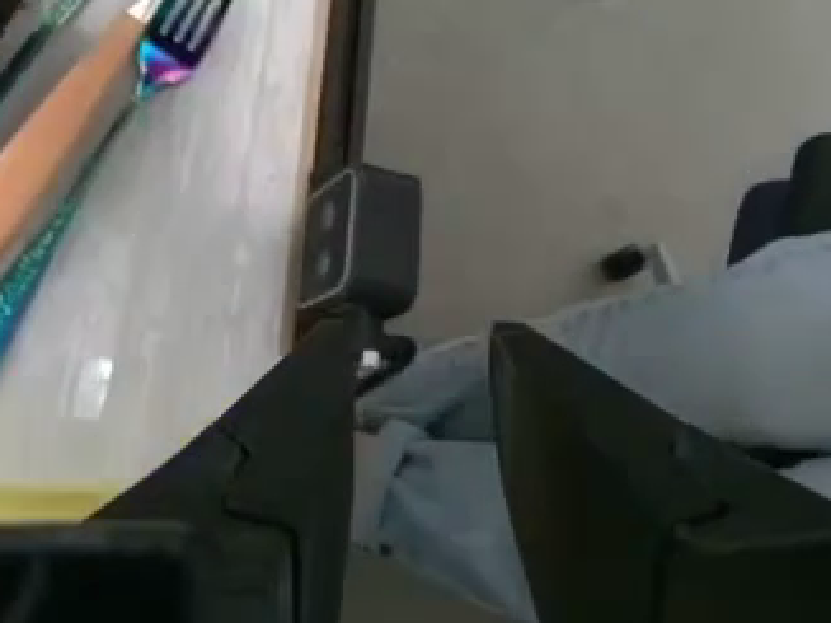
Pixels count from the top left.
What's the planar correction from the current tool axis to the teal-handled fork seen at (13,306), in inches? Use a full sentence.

In gripper coordinates, pointing the fingers straight at the teal-handled fork seen at (13,306) calls for a shift of 4.7in left and 2.5in down.

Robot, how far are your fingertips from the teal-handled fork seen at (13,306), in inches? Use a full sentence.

The teal-handled fork seen at (13,306) sits 7.7in from the gripper's fingertips.

